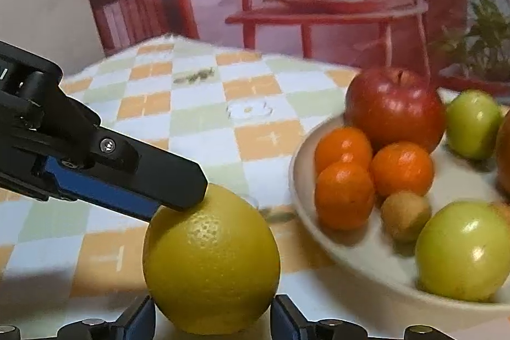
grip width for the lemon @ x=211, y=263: 4.7 centimetres
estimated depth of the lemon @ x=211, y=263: 12.9 centimetres
